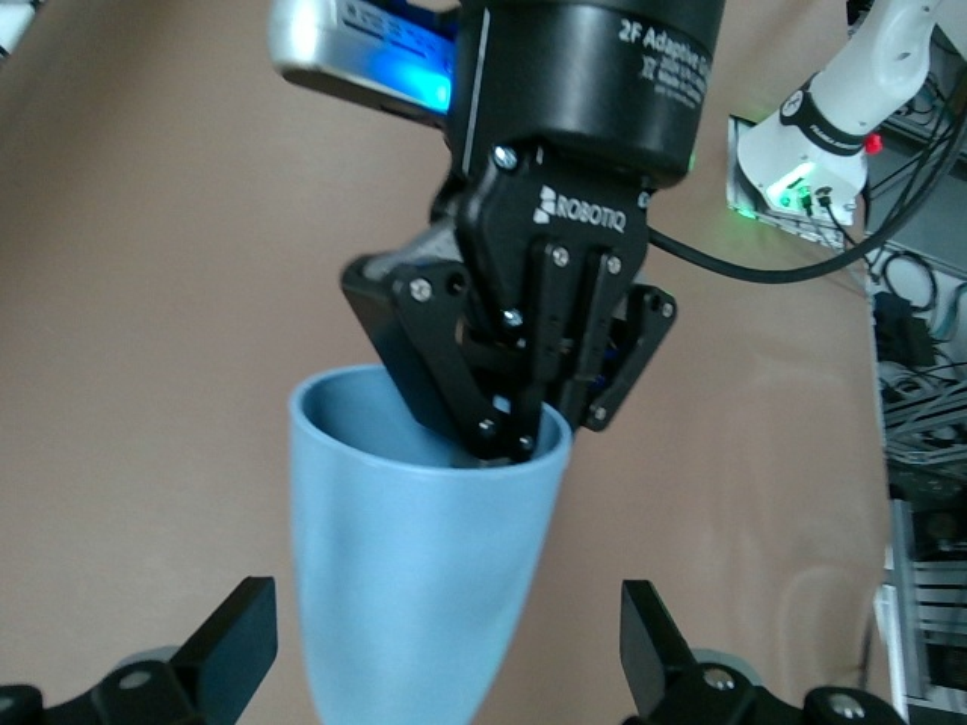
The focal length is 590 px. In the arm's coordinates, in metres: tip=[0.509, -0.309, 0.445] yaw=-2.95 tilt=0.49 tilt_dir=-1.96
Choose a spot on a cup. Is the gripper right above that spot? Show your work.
Cup: at (416, 561)
Spot straight below the gripper: (451, 590)
Offset right in the image ≈ -0.012 m
Offset up in the image ≈ 0.007 m
Image right, in the arm's axes = (cos(yaw), sin(yaw)) = (cos(-2.95), sin(-2.95)) = (-0.982, -0.190)
Image up, in the arm's axes = (-sin(yaw), cos(yaw)) = (0.190, -0.982)
Move = offset right × image right + offset up × image up = -0.012 × (-0.982, -0.190) + 0.007 × (0.190, -0.982) = (0.013, -0.005) m
Goal = tip + move = (0.509, -0.309) + (0.013, -0.005) = (0.522, -0.314) m
Distance to move = √(0.013² + (-0.005)²) = 0.014 m
Lined up (within 0.02 m)? 0.014 < 0.02, so yes
